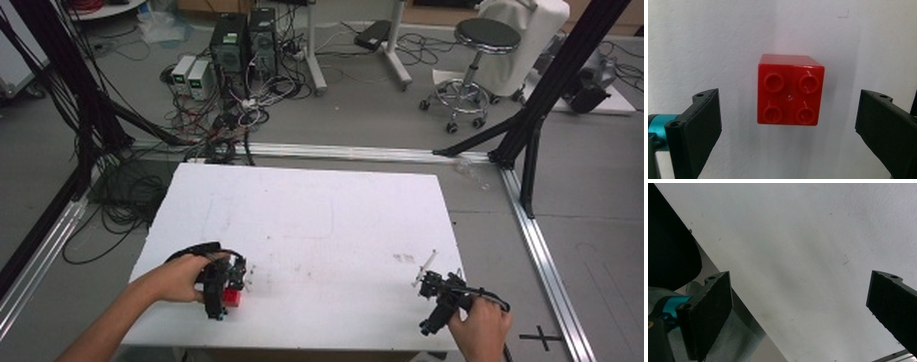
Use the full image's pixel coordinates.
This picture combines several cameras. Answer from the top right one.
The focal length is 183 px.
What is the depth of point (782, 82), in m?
0.083
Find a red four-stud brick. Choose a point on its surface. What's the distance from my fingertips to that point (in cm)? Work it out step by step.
Where the fingertips would meet: at (787, 101), depth: about 11.2 cm
Red four-stud brick: at (790, 90), depth: about 8.5 cm
Ahead = object depth - fingertip depth = 8.5 - 11.2 = -2.7 cm
Right of the fingertips: about -0.1 cm
Down from the fingertips: about -0.7 cm
Distance = sqrt(ahead^2 + right^2 + down^2) = sqrt((-2.7)^2 + (-0.1)^2 + (-0.7)^2) = 2.8 cm
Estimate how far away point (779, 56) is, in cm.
11.9
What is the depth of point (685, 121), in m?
0.066
